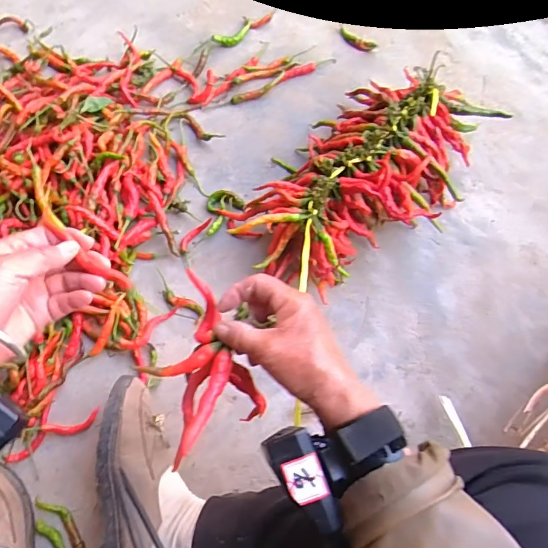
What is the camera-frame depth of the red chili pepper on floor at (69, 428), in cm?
53.7
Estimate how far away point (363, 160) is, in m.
0.519
